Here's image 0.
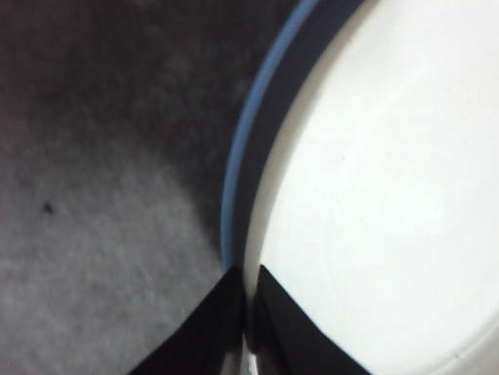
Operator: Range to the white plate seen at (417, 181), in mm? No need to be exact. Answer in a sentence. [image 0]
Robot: The white plate seen at (417, 181) sits about 168 millimetres away.
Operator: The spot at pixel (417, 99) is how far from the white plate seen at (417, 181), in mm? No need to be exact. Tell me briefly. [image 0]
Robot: Looks like 33 millimetres.
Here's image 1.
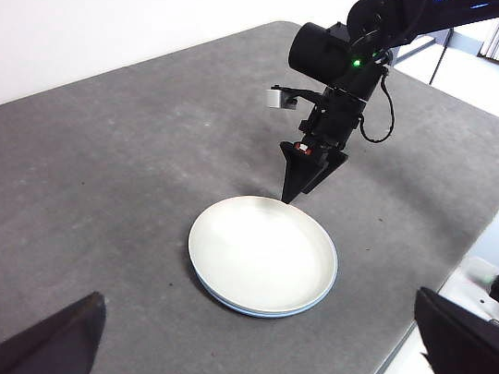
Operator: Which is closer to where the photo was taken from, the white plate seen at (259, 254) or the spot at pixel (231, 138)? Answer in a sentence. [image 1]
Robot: The white plate seen at (259, 254) is closest.
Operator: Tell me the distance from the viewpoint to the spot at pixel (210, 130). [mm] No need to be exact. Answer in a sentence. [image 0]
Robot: It's roughly 149 millimetres from the lens.
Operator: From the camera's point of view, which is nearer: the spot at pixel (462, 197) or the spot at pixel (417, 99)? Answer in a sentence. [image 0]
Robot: The spot at pixel (417, 99) is nearer.
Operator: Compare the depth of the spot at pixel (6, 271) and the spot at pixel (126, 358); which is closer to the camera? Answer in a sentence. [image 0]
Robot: The spot at pixel (6, 271) is nearer.
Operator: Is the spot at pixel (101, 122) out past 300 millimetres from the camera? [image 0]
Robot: no
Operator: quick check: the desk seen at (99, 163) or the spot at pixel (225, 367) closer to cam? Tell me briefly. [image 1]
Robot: The spot at pixel (225, 367).
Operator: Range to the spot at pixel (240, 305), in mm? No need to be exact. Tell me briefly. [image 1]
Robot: 513 millimetres.
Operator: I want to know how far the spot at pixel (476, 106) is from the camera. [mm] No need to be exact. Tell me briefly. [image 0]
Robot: 165 millimetres from the camera.
